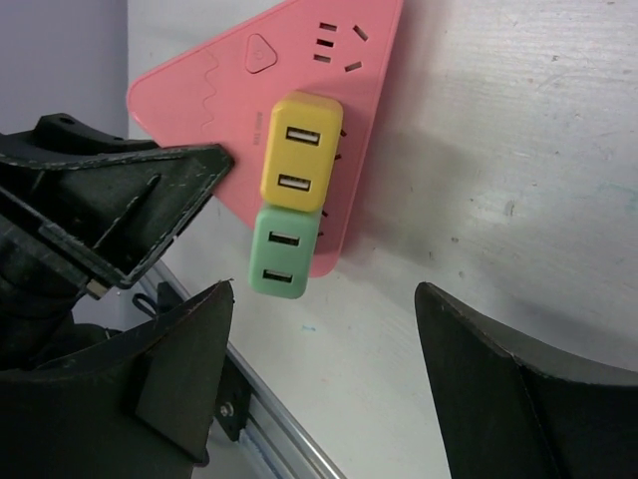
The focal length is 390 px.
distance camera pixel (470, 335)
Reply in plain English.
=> It's roughly 0.092 metres from the lens.
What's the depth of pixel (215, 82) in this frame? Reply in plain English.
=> About 0.172 metres from the camera.
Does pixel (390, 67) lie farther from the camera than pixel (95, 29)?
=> No
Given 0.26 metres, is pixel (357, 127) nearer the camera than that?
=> Yes
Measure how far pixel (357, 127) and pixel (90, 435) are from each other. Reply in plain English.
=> Estimated: 0.143 metres.
